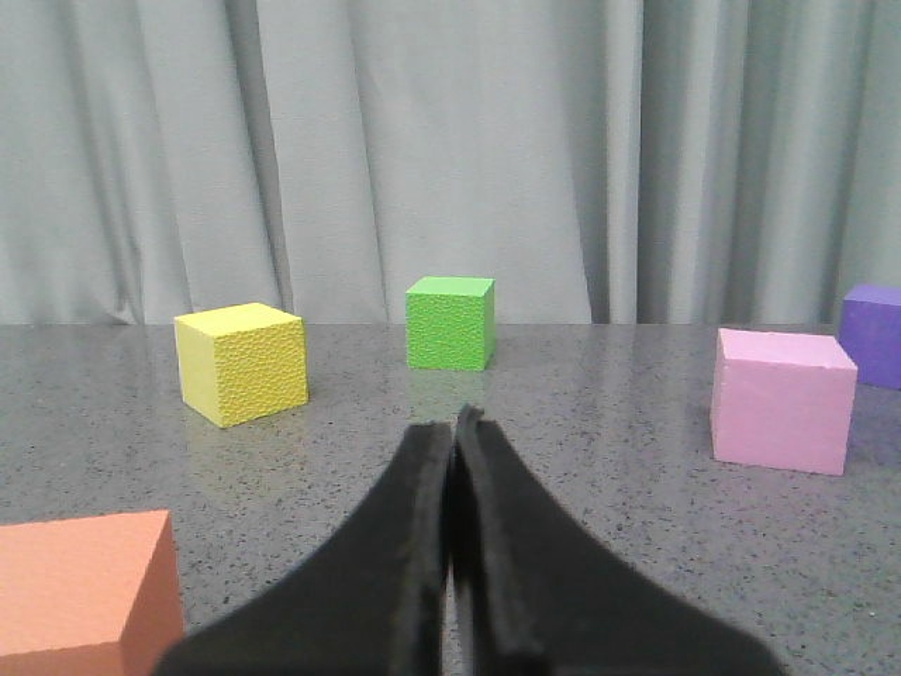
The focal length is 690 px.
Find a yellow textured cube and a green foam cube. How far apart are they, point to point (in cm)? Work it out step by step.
Yellow textured cube: at (241, 361), depth ≈ 42.7 cm
Green foam cube: at (452, 323), depth ≈ 51.8 cm
Offset across the image ≈ 13.2 cm
Depth offset = 51.8 − 42.7 = 9.1 cm
Total distance = √(offset across the image² + depth offset²) = √(13.2² + 9.1²) = 16.0 cm
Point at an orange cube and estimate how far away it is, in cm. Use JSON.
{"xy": [86, 583], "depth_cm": 18.1}
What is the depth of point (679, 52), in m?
0.617
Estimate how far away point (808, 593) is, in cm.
27.0
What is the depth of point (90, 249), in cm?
66.0
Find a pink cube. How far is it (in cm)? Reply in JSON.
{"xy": [782, 399], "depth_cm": 36.2}
